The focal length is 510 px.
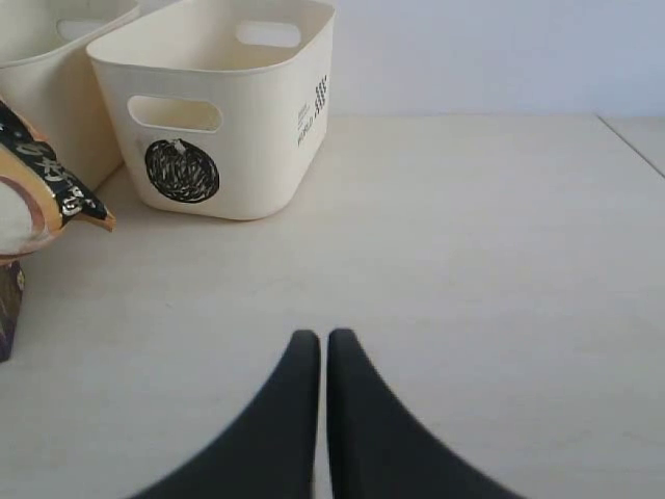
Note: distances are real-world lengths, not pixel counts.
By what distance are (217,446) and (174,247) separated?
38.6 cm

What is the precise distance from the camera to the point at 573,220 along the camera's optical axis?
47.2cm

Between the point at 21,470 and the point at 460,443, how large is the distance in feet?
0.792

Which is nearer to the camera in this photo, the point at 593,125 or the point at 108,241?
the point at 108,241

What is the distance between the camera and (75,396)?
0.317 m

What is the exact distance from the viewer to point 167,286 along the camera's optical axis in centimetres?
39.8

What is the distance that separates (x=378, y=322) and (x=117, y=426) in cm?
17.8

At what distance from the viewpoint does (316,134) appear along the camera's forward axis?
21.40 inches

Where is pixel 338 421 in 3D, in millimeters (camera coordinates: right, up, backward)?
(1, -32, -85)

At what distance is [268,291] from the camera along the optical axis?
15.50 inches

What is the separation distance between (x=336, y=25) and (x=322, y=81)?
11.8 cm

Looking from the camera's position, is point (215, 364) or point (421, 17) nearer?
point (215, 364)

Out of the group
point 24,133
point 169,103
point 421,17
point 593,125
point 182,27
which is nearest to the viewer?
point 24,133

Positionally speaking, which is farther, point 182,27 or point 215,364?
point 182,27

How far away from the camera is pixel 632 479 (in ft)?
0.901

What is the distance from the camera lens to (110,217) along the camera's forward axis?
0.355 metres

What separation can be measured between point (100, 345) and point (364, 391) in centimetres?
31.3

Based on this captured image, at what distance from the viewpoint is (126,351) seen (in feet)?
1.134

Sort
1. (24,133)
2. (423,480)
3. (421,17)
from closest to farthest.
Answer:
1. (423,480)
2. (24,133)
3. (421,17)

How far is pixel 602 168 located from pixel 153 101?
461 millimetres

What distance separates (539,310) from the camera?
0.377 meters

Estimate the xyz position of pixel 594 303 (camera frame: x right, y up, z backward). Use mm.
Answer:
(197, -56, -385)

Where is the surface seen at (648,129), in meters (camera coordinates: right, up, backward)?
(0.387, 0.120, -0.629)
